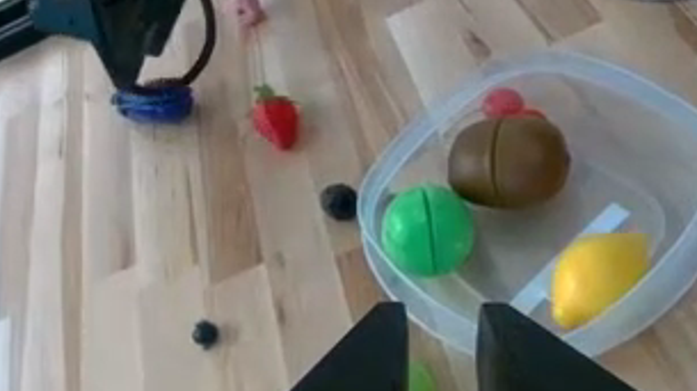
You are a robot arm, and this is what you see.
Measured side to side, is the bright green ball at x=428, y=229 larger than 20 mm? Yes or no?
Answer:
Yes
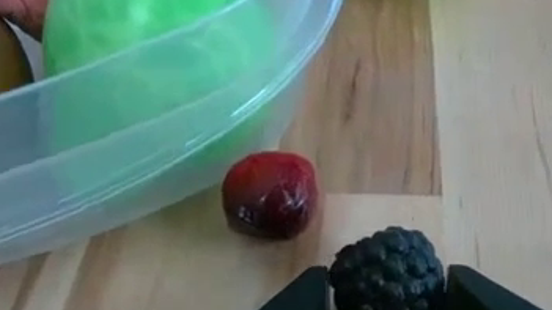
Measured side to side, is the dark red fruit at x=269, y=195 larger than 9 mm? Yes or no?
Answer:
Yes
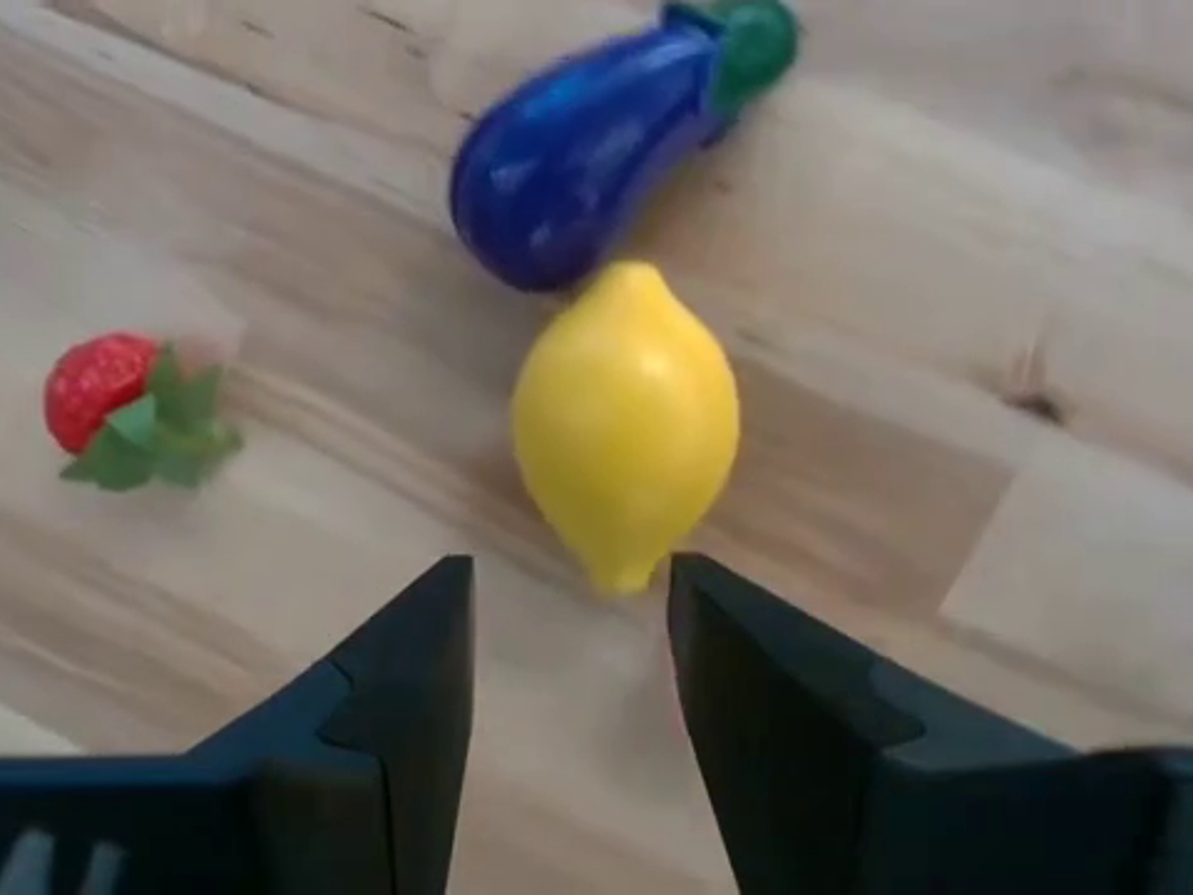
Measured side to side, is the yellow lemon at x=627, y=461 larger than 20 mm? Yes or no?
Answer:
Yes
